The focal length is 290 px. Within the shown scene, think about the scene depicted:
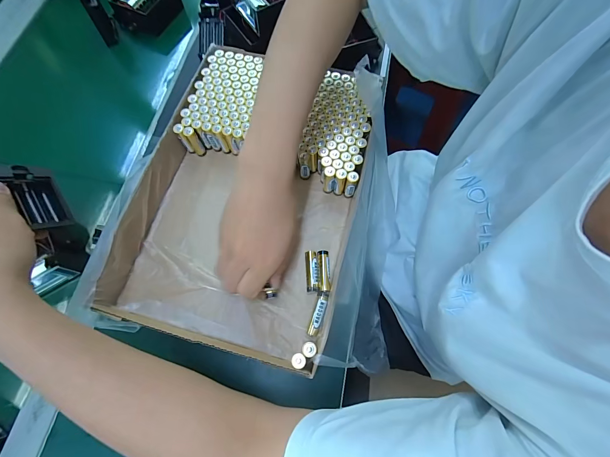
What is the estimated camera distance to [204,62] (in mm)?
415

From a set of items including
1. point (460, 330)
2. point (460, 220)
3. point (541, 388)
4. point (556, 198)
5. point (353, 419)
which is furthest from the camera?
point (460, 220)

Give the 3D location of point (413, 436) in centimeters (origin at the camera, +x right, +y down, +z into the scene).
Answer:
(7.0, 13.5, 19.0)

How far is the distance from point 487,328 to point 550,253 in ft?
0.240

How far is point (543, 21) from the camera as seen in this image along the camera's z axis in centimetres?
20.2

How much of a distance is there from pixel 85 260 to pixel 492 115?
0.494 meters

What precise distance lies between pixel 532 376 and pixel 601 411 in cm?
3.7

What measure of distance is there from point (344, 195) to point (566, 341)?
261 mm

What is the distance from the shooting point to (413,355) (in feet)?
1.451

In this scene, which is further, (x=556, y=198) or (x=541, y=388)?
(x=556, y=198)

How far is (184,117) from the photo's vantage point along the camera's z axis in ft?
1.256

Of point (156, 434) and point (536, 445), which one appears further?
point (156, 434)

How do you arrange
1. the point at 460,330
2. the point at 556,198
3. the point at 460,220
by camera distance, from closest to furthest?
the point at 556,198 → the point at 460,330 → the point at 460,220

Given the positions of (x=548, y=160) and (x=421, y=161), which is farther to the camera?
(x=421, y=161)

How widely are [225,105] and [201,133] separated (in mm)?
49

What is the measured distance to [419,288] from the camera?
15.66 inches

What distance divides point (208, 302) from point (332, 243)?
0.165m

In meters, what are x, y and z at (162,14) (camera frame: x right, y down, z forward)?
(-0.253, -0.379, 0.517)

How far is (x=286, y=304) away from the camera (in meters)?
0.347

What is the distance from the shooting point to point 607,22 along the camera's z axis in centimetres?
16.8

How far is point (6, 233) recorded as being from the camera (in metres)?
0.260

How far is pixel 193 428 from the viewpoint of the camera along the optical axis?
0.762 ft

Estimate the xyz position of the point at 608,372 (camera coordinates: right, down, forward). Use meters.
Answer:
(0.159, 0.076, 0.153)
